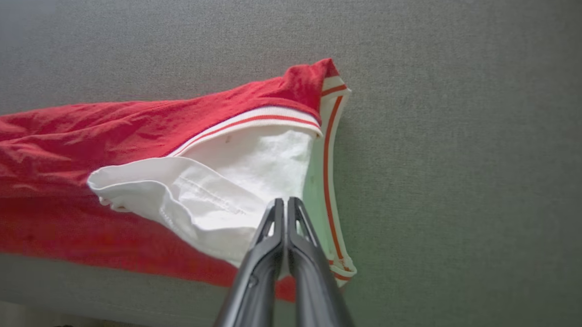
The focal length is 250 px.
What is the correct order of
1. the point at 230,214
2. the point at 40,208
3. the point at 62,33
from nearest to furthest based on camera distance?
the point at 230,214
the point at 40,208
the point at 62,33

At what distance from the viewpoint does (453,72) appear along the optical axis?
204 mm

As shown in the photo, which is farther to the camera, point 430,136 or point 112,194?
point 430,136

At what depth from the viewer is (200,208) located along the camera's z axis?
0.424ft

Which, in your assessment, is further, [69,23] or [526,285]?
[69,23]

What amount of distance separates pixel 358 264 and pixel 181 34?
254 mm

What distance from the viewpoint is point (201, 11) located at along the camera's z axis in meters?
0.239

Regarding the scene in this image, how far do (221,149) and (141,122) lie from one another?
0.081 m

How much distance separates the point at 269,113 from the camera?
0.157m

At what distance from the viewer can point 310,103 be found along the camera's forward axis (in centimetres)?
16.8

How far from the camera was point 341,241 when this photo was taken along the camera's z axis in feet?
0.614

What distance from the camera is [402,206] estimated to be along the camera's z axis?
187mm

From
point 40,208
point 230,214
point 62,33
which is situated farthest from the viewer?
point 62,33

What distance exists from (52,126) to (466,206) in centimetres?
33.6

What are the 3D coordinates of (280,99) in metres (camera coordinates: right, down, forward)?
(-0.006, -0.042, 0.163)

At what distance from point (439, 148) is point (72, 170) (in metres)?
0.280

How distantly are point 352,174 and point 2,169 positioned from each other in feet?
0.894

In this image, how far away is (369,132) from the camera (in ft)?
0.653

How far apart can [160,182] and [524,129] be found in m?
0.258

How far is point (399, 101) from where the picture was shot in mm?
202

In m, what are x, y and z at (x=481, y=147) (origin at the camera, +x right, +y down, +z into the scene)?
(0.143, -0.012, 0.190)

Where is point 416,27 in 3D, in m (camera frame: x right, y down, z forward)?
(0.108, -0.117, 0.216)
